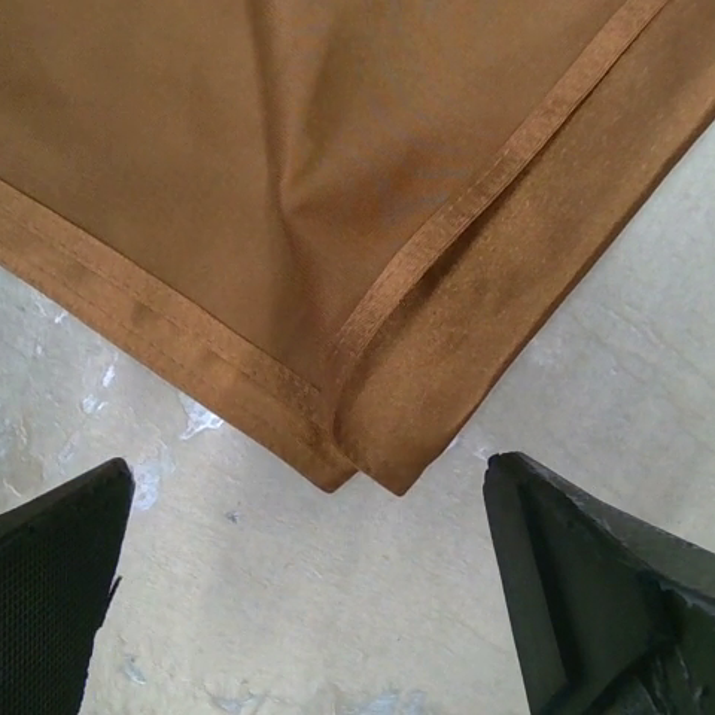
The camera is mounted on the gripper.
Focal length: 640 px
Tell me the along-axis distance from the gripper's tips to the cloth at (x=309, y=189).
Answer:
Close to 65 millimeters.
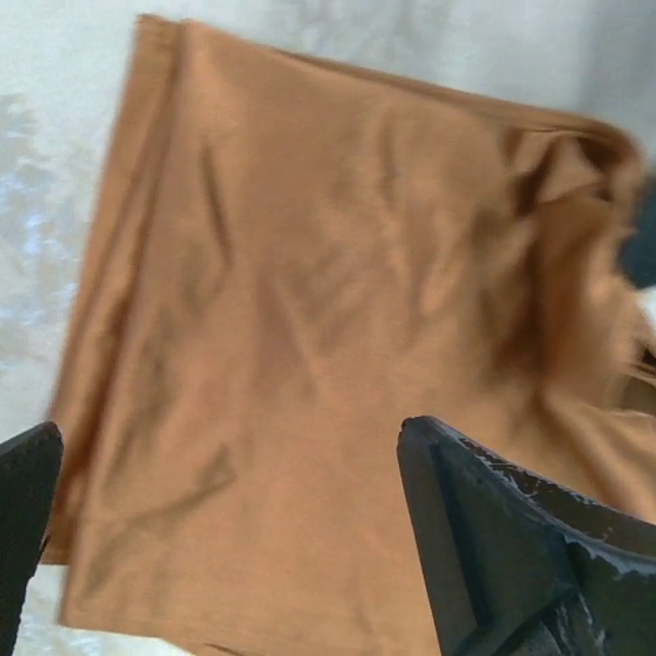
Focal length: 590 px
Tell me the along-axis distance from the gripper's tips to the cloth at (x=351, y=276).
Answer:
Close to 97 millimeters.
